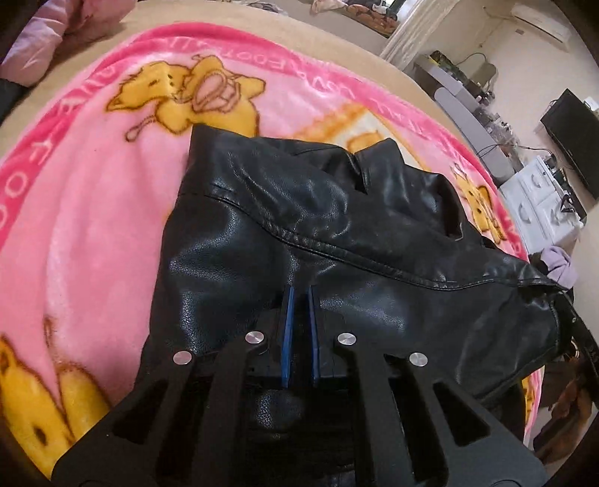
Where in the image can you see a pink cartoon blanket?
(94,210)

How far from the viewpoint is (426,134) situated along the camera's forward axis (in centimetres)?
44.0

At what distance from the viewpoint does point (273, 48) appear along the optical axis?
1.162 feet

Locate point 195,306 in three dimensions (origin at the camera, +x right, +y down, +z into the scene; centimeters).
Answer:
(-4.7, 3.1, 9.4)

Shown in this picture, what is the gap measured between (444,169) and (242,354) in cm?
46.9

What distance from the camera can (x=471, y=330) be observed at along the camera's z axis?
15.8cm

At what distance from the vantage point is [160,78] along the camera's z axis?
195 mm

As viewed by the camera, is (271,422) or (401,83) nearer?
(271,422)

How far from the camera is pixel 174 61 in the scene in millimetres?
227

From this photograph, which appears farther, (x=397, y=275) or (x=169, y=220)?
(x=397, y=275)

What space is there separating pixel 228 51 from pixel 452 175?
0.489 m

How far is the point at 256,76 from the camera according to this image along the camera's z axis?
0.274m

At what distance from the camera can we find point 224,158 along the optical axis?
0.130 metres

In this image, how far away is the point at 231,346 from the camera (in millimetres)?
67

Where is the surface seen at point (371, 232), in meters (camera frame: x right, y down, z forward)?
(0.049, -0.004, 0.151)

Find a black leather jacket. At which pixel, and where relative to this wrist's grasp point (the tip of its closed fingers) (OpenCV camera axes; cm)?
(337, 240), offset (2.4, -3.4, 0.9)

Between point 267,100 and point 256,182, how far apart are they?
181 millimetres

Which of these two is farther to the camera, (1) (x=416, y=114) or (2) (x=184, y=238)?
(1) (x=416, y=114)

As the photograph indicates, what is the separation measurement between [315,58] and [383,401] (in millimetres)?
667
